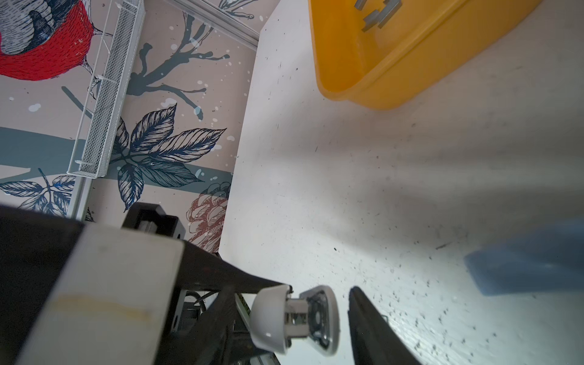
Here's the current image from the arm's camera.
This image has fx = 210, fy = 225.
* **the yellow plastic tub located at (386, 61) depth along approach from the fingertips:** 3.6 inches
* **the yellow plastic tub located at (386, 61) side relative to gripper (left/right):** right
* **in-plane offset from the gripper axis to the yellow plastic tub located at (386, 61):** right by 2.5 inches and up by 3.6 inches
